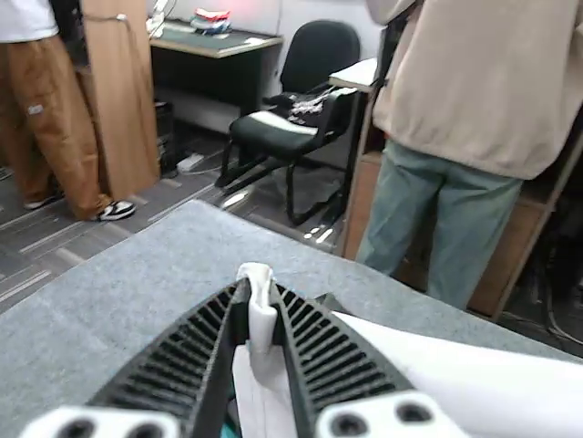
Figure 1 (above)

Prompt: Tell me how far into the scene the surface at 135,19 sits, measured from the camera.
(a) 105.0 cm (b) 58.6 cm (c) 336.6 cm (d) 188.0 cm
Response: (d)

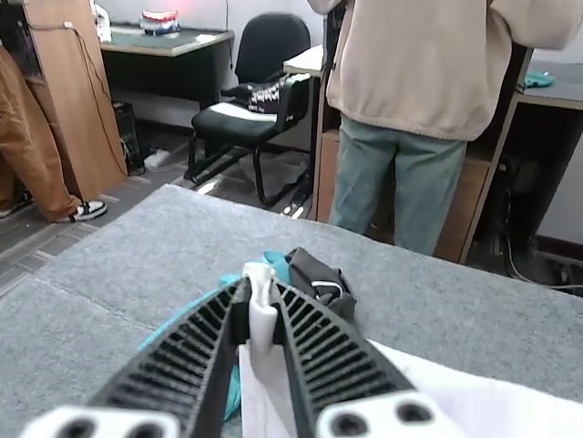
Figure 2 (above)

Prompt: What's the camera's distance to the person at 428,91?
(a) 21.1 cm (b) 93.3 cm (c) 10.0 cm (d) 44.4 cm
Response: (b)

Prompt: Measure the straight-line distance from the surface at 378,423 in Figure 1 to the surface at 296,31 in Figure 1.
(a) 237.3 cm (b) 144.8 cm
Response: (a)

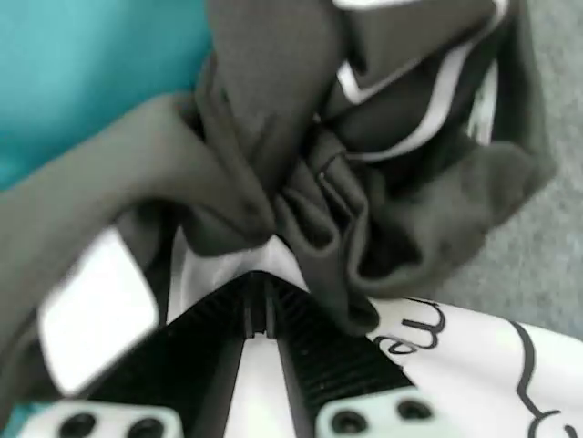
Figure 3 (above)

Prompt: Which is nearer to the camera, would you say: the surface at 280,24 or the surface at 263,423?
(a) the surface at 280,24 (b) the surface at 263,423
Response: (a)

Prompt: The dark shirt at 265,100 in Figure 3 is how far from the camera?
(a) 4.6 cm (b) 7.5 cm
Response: (b)

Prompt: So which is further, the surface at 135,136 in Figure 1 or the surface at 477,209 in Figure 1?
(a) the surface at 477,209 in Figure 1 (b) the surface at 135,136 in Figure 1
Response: (b)

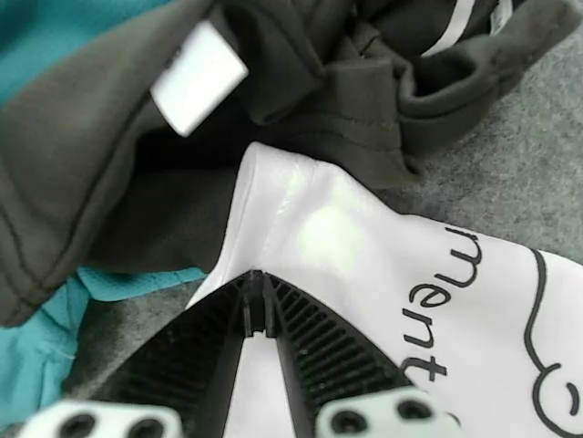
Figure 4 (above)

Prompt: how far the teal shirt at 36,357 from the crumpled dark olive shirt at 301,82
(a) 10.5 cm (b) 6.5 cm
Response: (a)

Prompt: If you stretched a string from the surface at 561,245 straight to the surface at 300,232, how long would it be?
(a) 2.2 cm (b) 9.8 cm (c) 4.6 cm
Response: (b)

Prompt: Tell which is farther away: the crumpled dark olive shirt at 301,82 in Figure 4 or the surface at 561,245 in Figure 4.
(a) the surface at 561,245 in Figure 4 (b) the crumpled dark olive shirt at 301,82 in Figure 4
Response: (a)

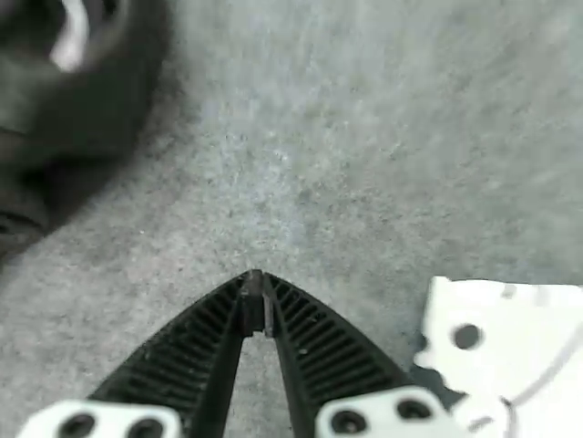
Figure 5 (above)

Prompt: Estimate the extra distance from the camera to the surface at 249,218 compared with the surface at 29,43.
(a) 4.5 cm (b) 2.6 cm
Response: (a)

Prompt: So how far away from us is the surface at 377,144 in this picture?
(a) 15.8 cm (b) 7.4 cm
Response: (a)

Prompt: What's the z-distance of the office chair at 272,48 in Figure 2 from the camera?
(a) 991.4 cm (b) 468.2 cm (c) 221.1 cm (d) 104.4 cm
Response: (c)

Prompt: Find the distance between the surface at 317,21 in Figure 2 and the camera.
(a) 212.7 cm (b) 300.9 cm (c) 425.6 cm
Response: (a)

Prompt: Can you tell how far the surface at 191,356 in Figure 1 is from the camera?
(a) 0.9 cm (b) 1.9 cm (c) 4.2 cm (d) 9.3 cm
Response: (d)

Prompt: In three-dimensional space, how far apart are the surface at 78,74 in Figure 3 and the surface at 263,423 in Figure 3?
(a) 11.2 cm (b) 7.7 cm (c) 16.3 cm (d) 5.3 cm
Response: (a)

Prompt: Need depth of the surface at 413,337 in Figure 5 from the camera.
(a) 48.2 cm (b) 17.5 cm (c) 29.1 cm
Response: (b)

